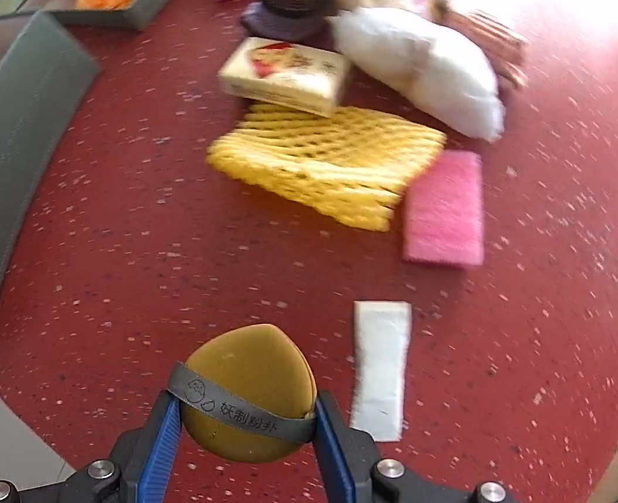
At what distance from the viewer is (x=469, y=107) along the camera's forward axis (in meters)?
0.197

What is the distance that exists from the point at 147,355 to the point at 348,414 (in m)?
0.140

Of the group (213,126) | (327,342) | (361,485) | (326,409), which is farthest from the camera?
(213,126)

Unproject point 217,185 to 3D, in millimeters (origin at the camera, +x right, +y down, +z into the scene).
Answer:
(-60, -45, 235)

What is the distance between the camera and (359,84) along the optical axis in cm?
24.0

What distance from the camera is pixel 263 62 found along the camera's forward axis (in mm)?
214

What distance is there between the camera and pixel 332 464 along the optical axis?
82mm

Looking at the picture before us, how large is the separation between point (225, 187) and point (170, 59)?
134mm

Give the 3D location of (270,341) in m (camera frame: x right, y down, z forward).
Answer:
(-0.012, 0.029, 0.115)

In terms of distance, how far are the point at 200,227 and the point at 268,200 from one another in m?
0.048

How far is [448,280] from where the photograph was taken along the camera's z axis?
0.219 metres

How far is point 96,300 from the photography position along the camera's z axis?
0.744ft

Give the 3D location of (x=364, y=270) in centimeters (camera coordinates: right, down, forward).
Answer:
(3.4, 1.1, 22.2)

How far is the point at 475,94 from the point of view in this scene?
0.191 metres

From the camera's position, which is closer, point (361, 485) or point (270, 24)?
point (361, 485)

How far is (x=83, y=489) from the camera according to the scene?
0.177ft

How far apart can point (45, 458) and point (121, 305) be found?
97.7 centimetres

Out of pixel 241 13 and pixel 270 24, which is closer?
pixel 270 24

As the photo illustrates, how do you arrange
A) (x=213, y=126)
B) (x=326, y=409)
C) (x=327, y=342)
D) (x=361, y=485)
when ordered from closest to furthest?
(x=361, y=485) < (x=326, y=409) < (x=327, y=342) < (x=213, y=126)

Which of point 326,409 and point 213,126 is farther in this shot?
point 213,126

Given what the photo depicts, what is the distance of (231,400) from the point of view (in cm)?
10.0

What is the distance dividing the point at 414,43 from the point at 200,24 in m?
0.184

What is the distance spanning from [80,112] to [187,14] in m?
0.131
